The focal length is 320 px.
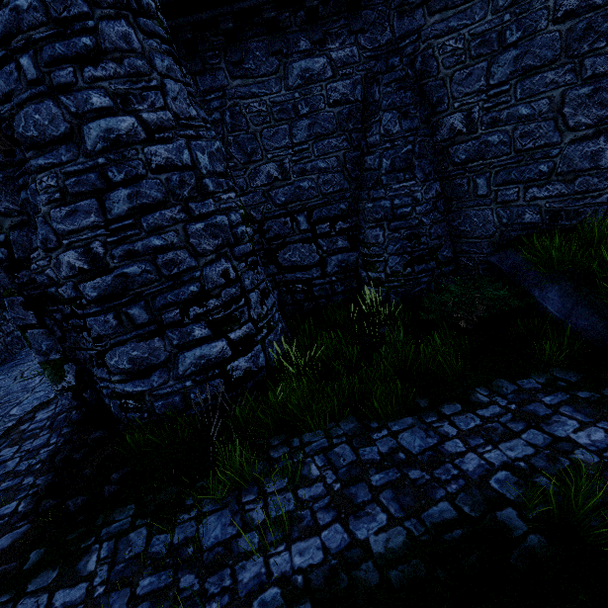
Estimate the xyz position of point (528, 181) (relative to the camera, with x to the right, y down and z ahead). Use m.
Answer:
(5.01, -2.75, 7.03)

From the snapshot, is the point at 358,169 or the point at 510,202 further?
the point at 358,169

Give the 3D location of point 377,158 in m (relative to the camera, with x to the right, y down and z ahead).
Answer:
(1.86, -3.71, 8.00)

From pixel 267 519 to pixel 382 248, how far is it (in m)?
6.58

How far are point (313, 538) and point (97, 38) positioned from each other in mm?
7724

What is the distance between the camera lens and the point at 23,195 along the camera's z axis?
5561mm

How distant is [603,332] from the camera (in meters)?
5.38

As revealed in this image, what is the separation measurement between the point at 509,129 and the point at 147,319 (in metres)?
8.56

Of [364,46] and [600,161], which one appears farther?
[364,46]

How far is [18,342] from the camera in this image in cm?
1259

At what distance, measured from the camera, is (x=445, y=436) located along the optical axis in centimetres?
435

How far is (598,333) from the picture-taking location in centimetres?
544

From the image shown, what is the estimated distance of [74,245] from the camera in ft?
17.5

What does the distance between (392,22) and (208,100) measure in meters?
4.86

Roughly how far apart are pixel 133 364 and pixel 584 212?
967cm

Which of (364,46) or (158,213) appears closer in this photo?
(158,213)

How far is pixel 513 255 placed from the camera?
7.36 m

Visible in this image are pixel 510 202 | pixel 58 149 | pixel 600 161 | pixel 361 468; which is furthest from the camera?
pixel 510 202

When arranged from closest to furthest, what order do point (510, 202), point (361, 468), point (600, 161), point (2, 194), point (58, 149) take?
point (361, 468), point (58, 149), point (2, 194), point (600, 161), point (510, 202)

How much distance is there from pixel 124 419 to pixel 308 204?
687 centimetres

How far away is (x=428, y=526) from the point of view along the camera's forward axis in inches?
131

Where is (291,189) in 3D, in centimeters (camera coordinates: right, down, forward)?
(-36, -323, 882)

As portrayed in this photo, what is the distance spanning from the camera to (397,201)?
7867 mm
